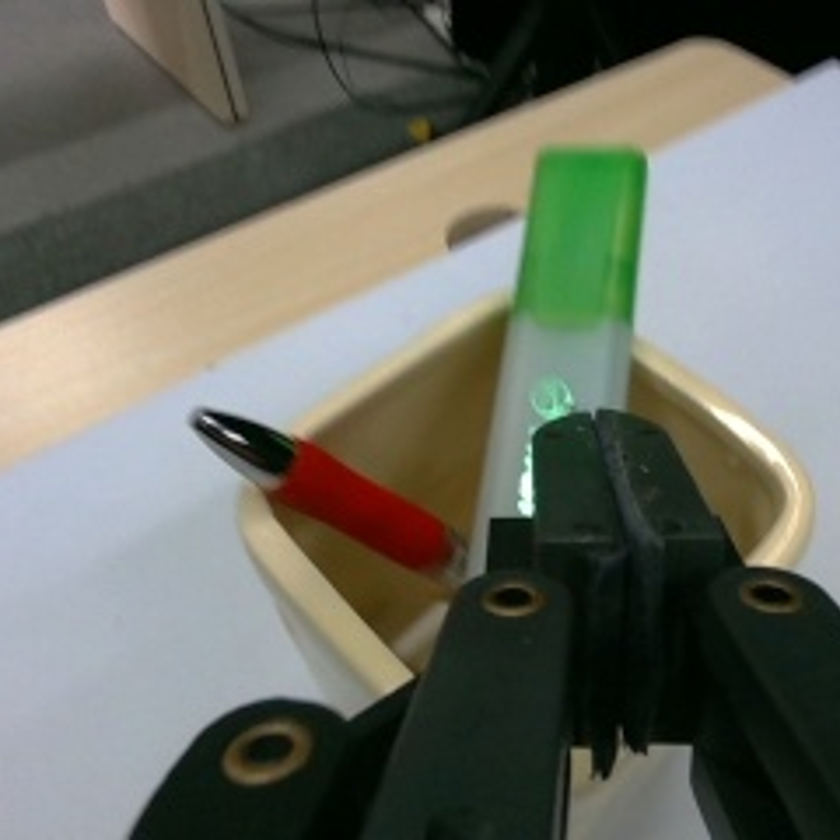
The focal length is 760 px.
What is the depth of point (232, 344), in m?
0.329
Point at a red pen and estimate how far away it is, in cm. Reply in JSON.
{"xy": [281, 463], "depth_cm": 12.4}
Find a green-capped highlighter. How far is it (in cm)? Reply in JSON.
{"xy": [572, 330], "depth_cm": 14.1}
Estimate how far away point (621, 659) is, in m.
0.079
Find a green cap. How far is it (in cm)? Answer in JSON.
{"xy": [579, 246], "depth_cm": 14.9}
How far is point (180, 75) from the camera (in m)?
1.610
